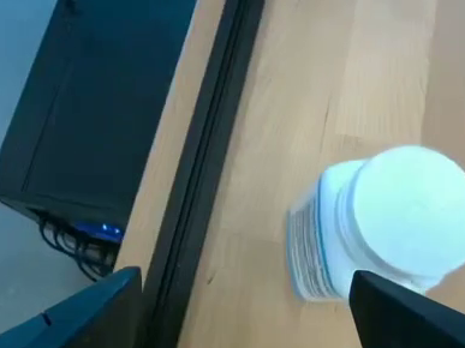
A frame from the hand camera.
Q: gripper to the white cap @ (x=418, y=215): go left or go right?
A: To center on the white cap @ (x=418, y=215), the arm must translate right.
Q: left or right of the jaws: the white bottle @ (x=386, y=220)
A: Aligning the TCP with the white bottle @ (x=386, y=220) requires a shift to the right.
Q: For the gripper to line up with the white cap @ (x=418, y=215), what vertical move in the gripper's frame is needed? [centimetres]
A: Aligning the fingers with the white cap @ (x=418, y=215), as seen in the wrist camera, takes a vertical move of 2.0 cm up.
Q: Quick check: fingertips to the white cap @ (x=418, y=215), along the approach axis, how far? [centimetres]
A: Depth-wise, along the approach, the white cap @ (x=418, y=215) lies in front of the fingers by 0.6 cm.
